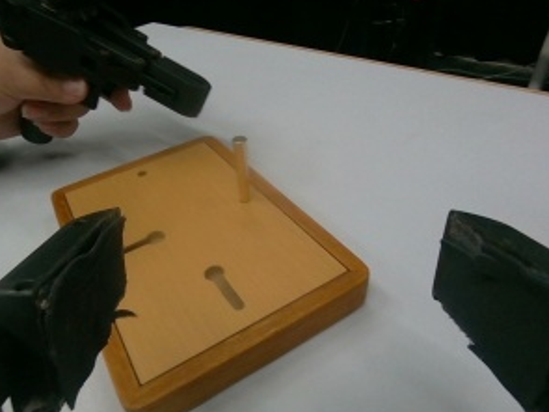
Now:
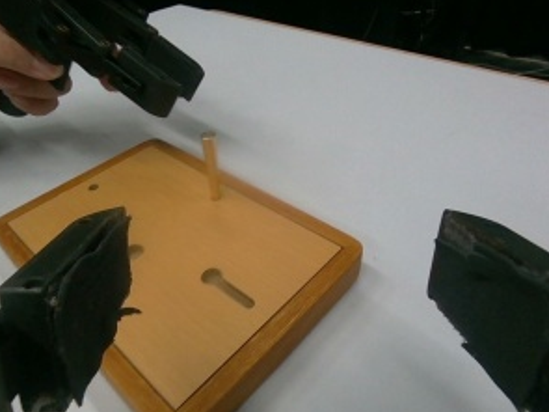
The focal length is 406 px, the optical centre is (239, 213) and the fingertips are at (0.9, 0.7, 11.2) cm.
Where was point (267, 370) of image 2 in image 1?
[249, 367]
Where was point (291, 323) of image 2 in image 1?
[271, 332]
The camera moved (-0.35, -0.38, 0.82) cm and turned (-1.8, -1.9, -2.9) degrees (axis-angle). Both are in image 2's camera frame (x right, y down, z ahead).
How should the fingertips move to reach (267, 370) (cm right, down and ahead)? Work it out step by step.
Match in image 1: (249, 367)
Lens distortion: small
Corrected for the turn = (249, 367) rotated by (1.8, 1.9, 2.9) degrees = (255, 353)
Shift in y = 353 - 370 = -17 px
Pixels from centre = 353 - 213 = 140 px
Depth = (focal length * move down - pixels from centre * move ahead) / shift = (406 * (-0.38) - 140 * 0.82) / (-17) = (-154.28 - 114.8) / (-17) = -269.08 / (-17) = 15.8 cm
Right of the camera = (x - centre x) * depth / focal length = (267 - 239) * 15.8 / 406 = 1.1 cm
Down from the camera = (y - centre y) * depth / focal length = (370 - 213) * 15.8 / 406 = 6.1 cm
Offset = (right, down, depth) - fingertips = (1.1, 6.1, 15.8) - (0.9, 0.7, 11.2) = (0.2, 5.4, 4.6) cm
Would closing now pinch that exact spot? no
